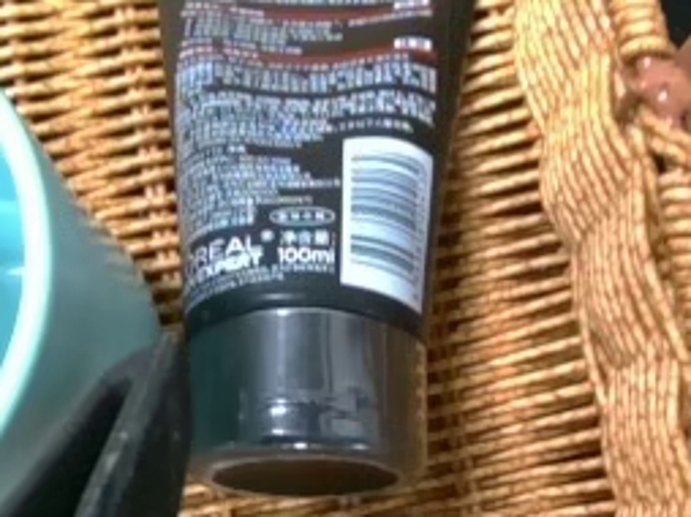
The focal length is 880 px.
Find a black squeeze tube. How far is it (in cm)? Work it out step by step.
Pixel: (314, 42)
Edge pixels: (181, 227), (437, 224)
Span in the image = √((437 - 181)² + (227 - 224)²) = 256 px
Real span ≈ 5.3 cm
Depth = focal length · real span / span in the image = 880 · 5.3 / 256 = 18.2 cm
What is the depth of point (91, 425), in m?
0.103
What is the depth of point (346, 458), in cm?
16.1
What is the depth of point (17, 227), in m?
0.192
